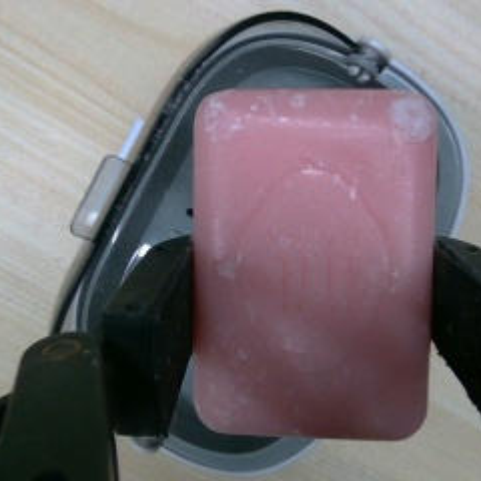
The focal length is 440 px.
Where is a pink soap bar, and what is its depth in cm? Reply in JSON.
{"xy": [317, 157], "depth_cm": 8.0}
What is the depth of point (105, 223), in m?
0.127
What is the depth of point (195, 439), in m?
0.114
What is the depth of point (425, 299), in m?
0.084
